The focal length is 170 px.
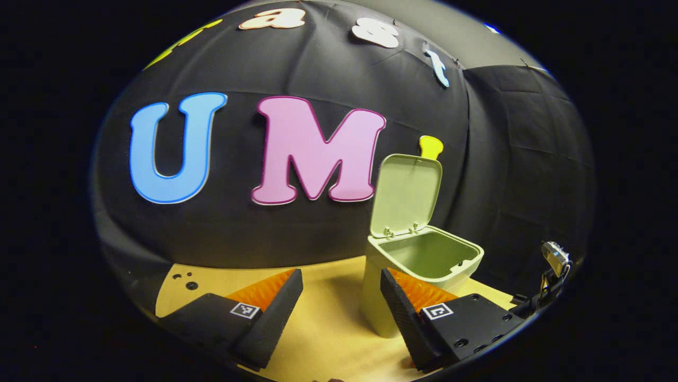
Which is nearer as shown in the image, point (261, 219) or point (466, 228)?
point (261, 219)

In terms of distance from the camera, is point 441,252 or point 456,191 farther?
point 456,191

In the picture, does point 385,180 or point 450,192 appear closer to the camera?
point 385,180

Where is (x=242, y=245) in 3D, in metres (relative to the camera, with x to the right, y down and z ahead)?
(-0.284, 0.162, 0.423)

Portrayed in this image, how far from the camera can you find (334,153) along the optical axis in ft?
1.412

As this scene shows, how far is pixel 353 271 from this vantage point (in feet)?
1.874

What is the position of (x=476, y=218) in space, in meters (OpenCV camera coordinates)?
(0.841, 0.150, 0.780)

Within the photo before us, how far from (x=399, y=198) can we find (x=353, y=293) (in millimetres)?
367

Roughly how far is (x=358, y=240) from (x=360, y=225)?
7.1 centimetres

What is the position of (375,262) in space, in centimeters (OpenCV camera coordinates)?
(7.0, 14.3, 29.9)

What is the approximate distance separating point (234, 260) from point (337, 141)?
513mm

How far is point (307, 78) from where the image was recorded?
33.3 cm

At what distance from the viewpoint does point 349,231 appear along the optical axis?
54.3cm

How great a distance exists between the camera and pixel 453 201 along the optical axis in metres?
0.798

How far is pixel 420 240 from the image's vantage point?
1.276 feet

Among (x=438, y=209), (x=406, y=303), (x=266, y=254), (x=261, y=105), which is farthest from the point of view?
(x=438, y=209)

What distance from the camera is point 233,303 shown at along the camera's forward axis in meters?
0.066

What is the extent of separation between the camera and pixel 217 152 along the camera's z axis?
1.016ft

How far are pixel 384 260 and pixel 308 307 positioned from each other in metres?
0.299

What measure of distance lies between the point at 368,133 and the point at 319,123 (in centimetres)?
14.7

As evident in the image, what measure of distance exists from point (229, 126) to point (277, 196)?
0.771ft

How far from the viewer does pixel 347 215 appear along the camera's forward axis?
0.517m

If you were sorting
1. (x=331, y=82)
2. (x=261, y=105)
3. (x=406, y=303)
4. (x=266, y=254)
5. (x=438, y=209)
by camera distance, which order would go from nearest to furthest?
(x=406, y=303) → (x=261, y=105) → (x=331, y=82) → (x=266, y=254) → (x=438, y=209)
